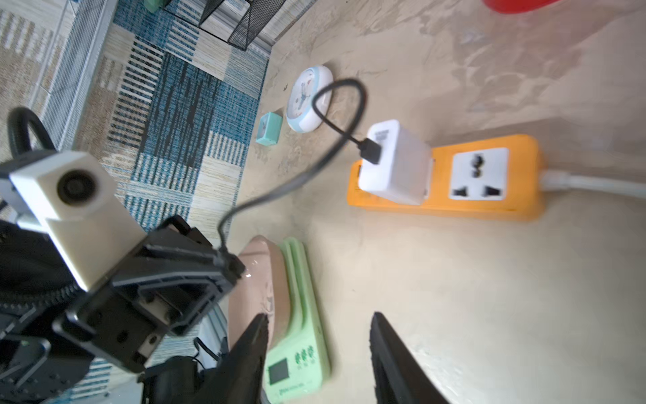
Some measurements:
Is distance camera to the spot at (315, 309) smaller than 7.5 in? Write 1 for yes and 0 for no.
0
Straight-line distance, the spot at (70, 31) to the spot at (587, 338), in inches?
approximately 33.5 in
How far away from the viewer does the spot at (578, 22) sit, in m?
approximately 0.160 m
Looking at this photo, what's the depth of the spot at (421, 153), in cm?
approximately 18.3 cm
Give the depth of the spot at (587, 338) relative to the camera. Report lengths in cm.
approximately 13.0 cm
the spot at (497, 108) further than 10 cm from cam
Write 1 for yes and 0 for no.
1
